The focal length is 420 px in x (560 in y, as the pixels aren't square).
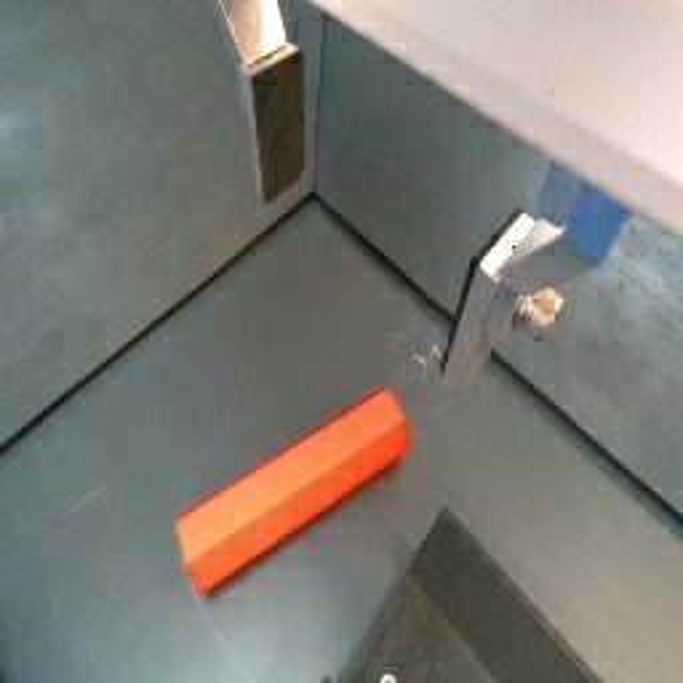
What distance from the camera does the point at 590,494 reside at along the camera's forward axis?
29.0cm

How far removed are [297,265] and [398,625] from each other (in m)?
0.244

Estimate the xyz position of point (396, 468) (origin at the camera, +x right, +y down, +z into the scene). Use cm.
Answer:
(4.5, 6.7, 30.0)

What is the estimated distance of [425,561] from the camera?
0.833 ft

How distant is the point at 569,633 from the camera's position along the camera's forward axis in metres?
0.250

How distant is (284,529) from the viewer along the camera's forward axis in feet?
0.846

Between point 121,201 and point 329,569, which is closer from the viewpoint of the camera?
point 329,569

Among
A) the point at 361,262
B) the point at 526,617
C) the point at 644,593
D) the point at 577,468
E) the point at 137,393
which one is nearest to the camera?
the point at 526,617

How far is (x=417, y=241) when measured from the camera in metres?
0.370

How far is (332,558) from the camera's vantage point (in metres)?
0.271

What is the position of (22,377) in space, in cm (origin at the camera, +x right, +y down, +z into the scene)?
(-22.9, 1.8, 30.5)

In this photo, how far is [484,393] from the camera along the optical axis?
32.8cm

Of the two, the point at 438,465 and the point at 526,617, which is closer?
the point at 526,617

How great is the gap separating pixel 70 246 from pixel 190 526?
0.195 metres

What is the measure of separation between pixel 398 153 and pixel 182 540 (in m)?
0.295

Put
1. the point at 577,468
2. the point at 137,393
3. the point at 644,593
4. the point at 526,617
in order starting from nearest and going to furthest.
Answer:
the point at 526,617 → the point at 644,593 → the point at 577,468 → the point at 137,393

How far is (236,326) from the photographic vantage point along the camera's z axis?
35.9cm

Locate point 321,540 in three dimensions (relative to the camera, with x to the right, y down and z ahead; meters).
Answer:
(-0.008, 0.097, 0.277)

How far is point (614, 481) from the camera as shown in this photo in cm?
29.4

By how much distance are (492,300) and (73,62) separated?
347 millimetres

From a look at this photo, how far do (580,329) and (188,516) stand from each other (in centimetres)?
28.6

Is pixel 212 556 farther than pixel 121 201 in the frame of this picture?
No

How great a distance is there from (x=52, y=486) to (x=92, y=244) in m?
0.139
